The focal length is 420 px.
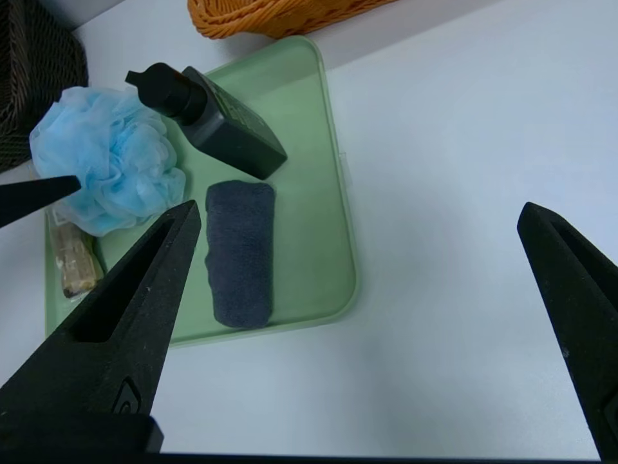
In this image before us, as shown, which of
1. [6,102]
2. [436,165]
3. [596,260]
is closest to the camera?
[596,260]

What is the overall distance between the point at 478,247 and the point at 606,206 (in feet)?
0.285

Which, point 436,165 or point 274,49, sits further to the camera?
point 274,49

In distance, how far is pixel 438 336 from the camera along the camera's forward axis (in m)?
0.310

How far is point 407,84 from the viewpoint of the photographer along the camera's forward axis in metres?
0.354

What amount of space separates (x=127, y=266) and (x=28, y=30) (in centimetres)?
49.0

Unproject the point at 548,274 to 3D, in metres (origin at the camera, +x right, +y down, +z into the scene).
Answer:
(0.058, 0.010, 0.099)

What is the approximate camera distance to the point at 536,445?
27.2cm

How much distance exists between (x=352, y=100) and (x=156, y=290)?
1.057 feet

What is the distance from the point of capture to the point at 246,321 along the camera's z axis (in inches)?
13.42

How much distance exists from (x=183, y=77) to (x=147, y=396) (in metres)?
0.249

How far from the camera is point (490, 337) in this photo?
0.295 metres

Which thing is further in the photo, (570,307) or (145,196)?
(145,196)

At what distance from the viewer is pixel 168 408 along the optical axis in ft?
1.332

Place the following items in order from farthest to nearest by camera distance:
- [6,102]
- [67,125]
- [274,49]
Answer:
[6,102]
[274,49]
[67,125]

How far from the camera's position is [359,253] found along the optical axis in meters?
0.348

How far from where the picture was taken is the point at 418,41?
0.357 meters

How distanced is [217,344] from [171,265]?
0.317 meters

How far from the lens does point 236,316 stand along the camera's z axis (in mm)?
341

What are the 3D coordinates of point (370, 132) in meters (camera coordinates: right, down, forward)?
(0.053, -0.086, 0.362)

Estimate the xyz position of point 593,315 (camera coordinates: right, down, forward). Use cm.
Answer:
(5.6, 1.7, 8.0)

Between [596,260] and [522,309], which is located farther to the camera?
[522,309]

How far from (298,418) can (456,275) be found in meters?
0.176
